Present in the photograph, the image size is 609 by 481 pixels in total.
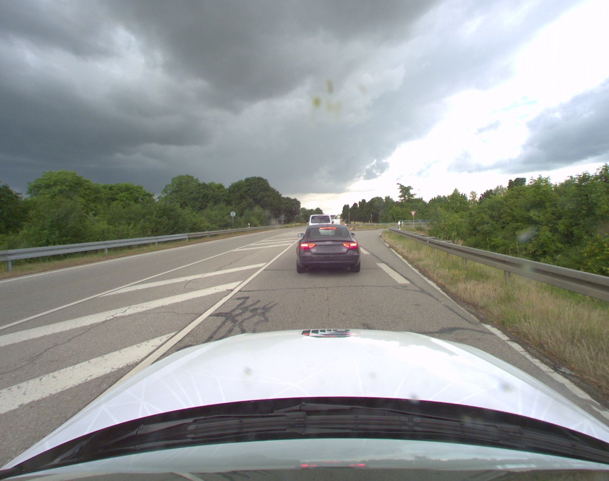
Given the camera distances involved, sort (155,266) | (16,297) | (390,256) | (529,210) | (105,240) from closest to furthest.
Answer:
(16,297) → (155,266) → (390,256) → (105,240) → (529,210)

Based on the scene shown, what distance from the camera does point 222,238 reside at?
26692mm

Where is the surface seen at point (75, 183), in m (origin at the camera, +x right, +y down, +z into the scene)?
(-30.04, -7.52, 40.34)

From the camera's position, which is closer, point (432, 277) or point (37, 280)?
point (432, 277)

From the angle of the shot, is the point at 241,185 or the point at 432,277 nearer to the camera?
the point at 432,277

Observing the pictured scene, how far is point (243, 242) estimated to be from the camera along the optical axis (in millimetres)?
22353

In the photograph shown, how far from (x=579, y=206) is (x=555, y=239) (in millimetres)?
2177

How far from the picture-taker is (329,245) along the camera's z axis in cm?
777

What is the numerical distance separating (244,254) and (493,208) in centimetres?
2098

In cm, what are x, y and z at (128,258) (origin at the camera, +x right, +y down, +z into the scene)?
(-751, 72, 1327)

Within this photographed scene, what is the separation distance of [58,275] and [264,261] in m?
6.04

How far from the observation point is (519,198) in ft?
70.5

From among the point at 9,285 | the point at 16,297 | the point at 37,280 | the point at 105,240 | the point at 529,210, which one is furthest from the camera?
the point at 529,210

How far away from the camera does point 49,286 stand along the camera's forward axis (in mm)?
7638

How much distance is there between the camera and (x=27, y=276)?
9.26 metres

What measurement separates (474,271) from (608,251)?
12.0 meters

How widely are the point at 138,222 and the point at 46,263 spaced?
30.3 ft

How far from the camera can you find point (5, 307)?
586 centimetres

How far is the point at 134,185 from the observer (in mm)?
54945

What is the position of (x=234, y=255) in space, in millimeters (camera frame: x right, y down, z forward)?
(-3084, 619, 13430)

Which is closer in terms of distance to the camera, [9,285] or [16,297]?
[16,297]

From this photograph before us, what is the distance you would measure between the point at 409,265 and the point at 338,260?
3034mm

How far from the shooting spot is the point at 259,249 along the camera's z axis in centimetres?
1587
